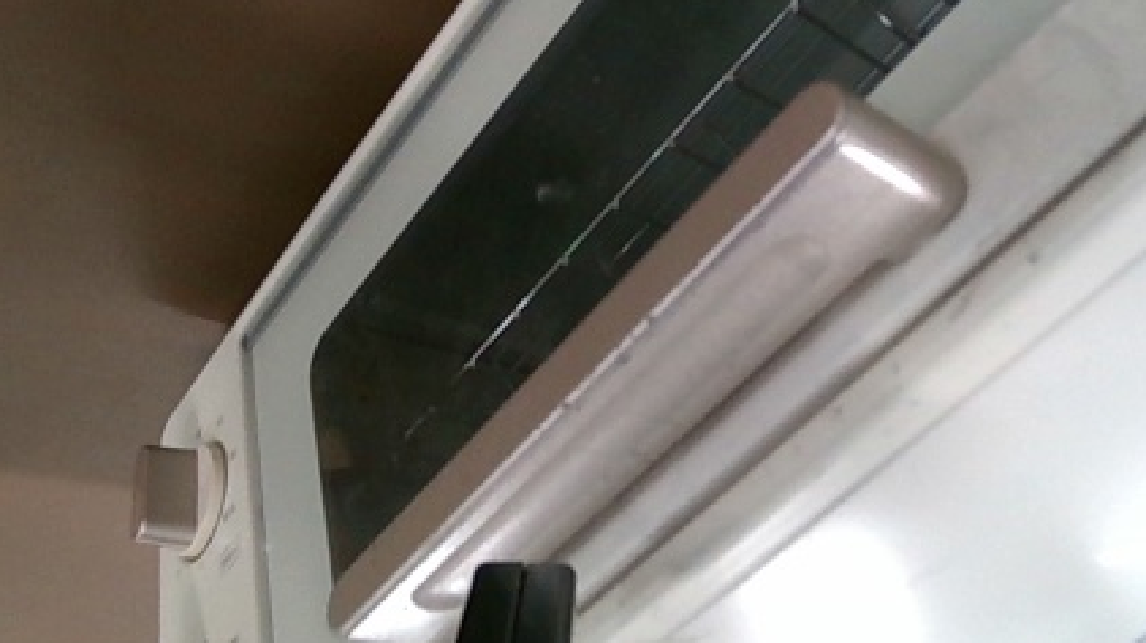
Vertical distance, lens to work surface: 27.2cm.
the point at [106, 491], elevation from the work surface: 0.0cm.
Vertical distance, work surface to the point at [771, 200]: 18.1cm.
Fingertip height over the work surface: 20.5cm.
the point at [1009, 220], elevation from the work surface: 19.2cm.
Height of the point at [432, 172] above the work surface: 4.8cm.
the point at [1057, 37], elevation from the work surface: 17.4cm.
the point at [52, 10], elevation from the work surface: 0.0cm.
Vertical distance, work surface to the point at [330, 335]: 6.6cm.
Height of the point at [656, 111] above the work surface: 8.4cm.
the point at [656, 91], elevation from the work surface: 8.1cm.
